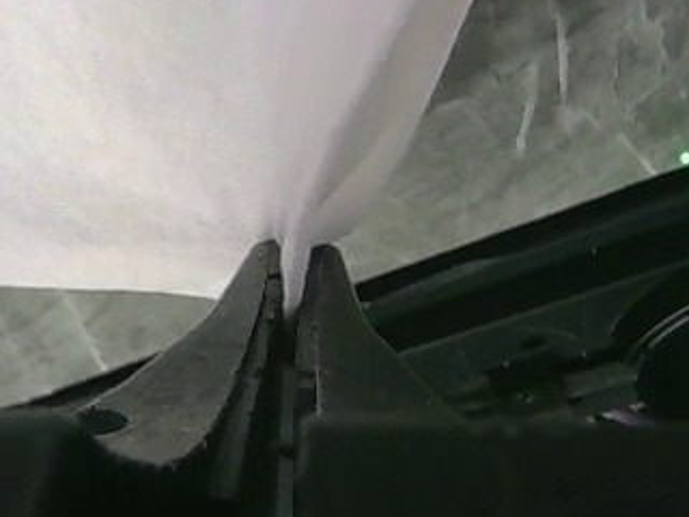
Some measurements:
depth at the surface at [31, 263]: 6.9 in
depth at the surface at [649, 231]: 7.7 in
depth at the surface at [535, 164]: 6.7 in
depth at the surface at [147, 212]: 6.4 in
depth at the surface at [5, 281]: 7.0 in
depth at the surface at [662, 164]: 6.9 in
